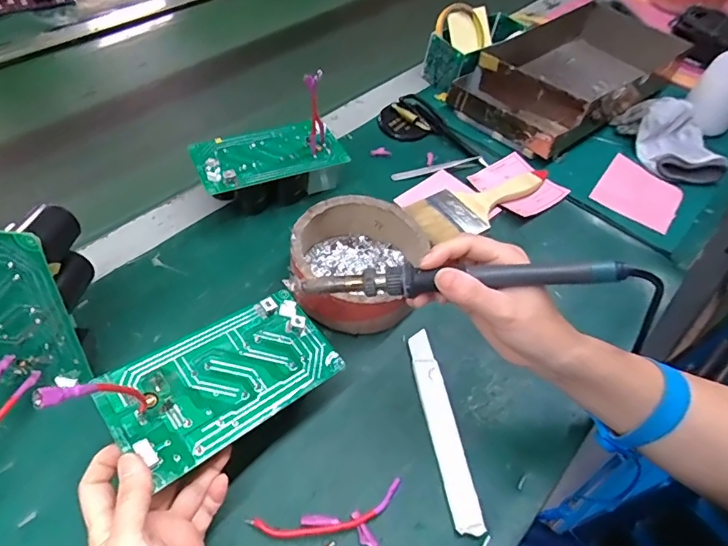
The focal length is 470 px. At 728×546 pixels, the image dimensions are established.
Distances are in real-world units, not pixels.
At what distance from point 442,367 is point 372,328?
6.7 cm

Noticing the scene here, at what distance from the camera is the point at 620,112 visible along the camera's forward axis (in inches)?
26.47

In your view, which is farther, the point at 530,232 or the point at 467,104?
the point at 467,104

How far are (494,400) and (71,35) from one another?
830 millimetres

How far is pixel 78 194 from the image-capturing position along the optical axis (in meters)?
0.630

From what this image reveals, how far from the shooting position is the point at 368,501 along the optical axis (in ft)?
1.134

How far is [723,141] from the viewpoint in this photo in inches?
26.96

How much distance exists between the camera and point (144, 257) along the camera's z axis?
0.443m

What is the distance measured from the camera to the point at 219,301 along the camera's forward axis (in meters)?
0.429

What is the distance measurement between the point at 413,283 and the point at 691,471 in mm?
233

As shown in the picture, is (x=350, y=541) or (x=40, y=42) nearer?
(x=350, y=541)

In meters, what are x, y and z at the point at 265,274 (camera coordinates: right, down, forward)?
(-0.097, 0.001, 0.453)

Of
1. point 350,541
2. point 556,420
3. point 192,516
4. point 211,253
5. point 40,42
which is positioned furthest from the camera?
point 40,42

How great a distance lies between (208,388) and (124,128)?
0.503 m

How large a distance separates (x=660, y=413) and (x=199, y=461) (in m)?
0.302

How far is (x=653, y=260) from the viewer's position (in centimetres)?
51.6

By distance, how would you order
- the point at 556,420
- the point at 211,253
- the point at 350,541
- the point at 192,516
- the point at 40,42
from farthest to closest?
the point at 40,42
the point at 211,253
the point at 556,420
the point at 350,541
the point at 192,516

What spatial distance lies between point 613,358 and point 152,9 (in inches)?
34.91

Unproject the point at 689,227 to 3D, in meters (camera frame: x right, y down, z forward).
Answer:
(0.362, -0.052, 0.558)

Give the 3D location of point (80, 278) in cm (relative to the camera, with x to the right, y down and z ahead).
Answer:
(-21.5, 0.4, 34.0)

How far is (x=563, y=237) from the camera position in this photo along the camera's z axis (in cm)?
52.1

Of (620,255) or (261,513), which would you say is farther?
(620,255)

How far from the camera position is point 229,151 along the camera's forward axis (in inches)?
18.44
